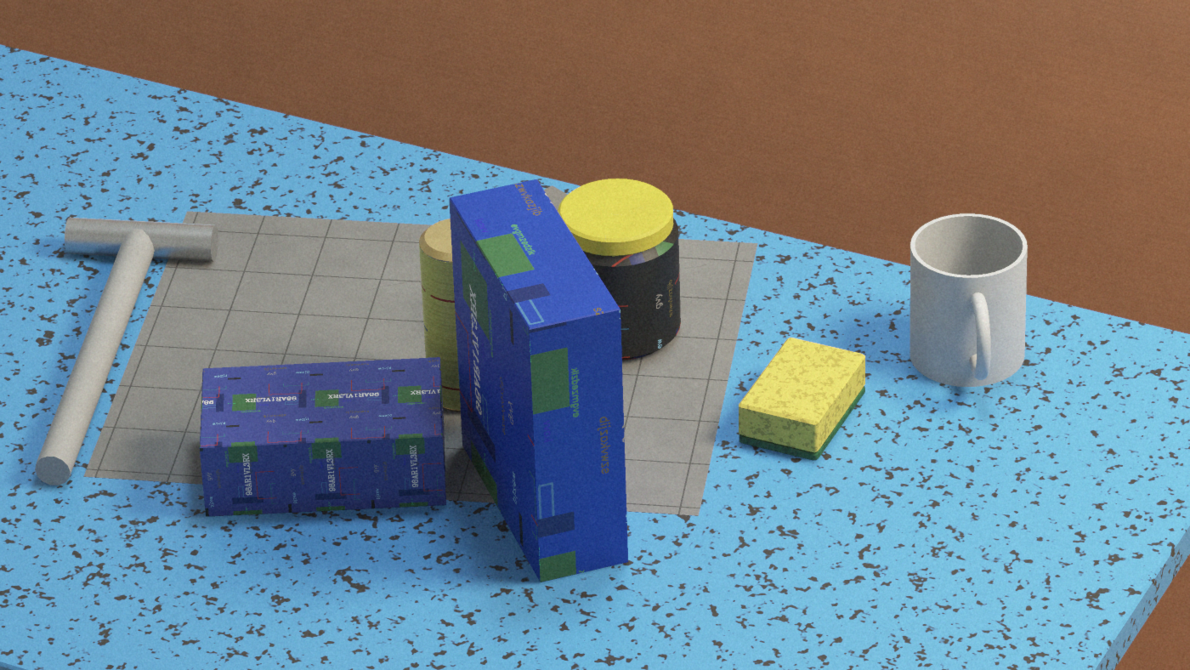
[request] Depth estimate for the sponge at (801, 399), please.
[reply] roughly 3.49 metres
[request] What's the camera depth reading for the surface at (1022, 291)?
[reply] roughly 3.53 metres
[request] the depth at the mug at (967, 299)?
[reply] roughly 3.51 metres
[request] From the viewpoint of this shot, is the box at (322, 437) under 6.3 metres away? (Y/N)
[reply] Y
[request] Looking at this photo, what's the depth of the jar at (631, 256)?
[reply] roughly 3.54 metres
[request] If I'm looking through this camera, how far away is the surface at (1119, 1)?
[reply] roughly 3.82 metres
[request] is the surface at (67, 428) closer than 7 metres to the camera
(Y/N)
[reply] Y
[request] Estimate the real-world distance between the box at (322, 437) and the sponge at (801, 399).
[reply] roughly 0.34 metres
